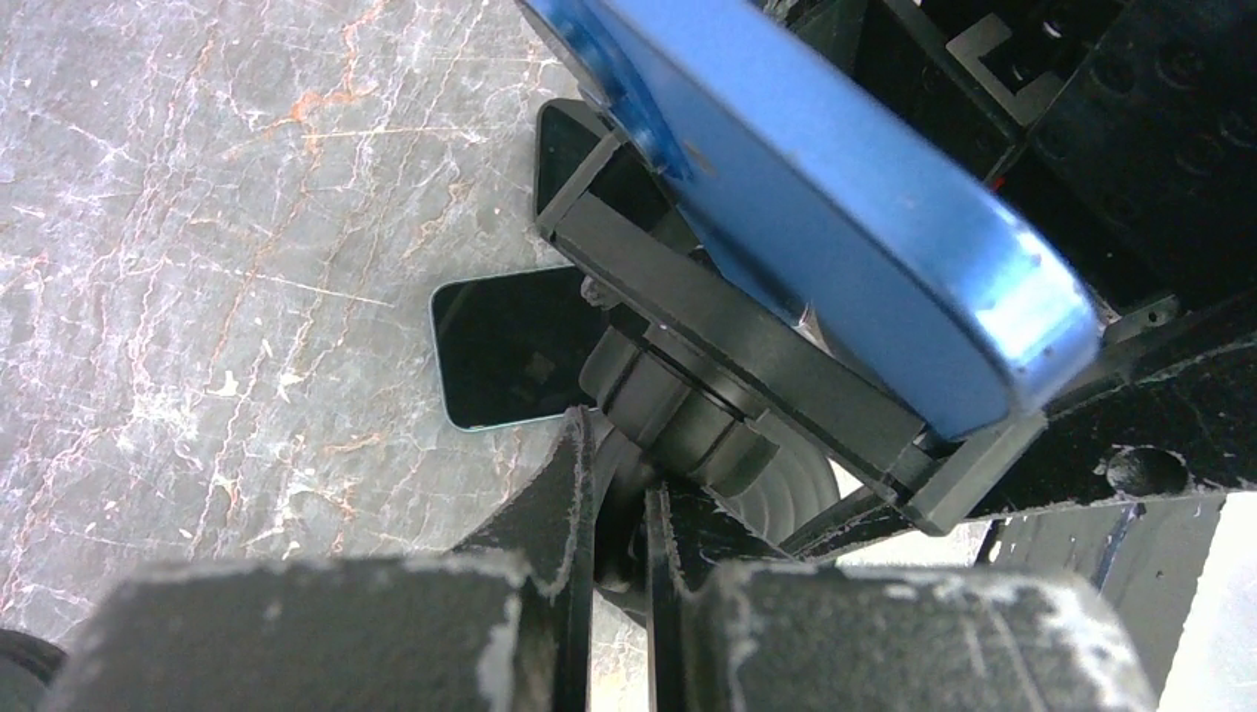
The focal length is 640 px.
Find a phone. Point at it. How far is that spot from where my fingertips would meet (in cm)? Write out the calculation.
Where the fingertips would meet: pixel (630, 437), depth: about 14.9 cm
Phone: pixel (516, 325), depth: about 30.1 cm
Forward = object depth - fingertip depth = 30.1 - 14.9 = 15.2 cm
Right of the fingertips: about -5.5 cm
Down from the fingertips: about -3.3 cm
Straight-line distance = sqrt(forward^2 + right^2 + down^2) = sqrt(15.2^2 + (-5.5)^2 + (-3.3)^2) = 16.5 cm
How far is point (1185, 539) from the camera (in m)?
0.345
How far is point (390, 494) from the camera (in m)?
0.284
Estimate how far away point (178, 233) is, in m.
0.287
